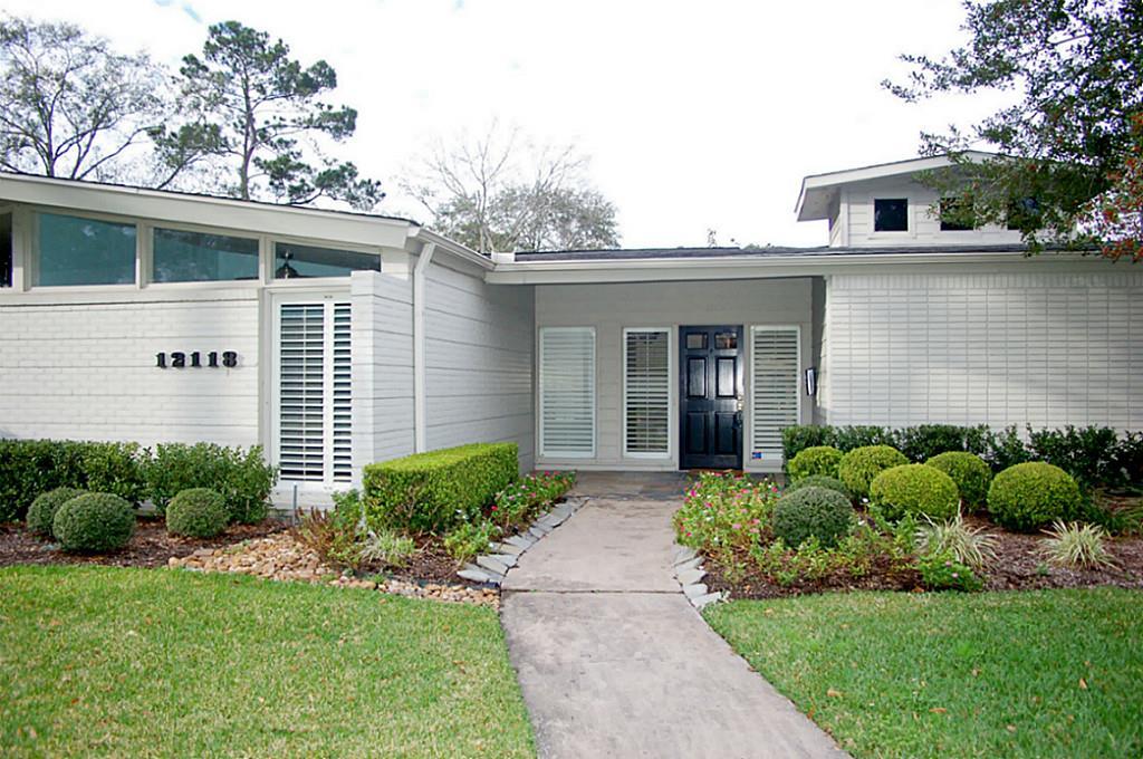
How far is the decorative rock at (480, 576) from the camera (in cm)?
578.0
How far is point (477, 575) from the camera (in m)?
5.75
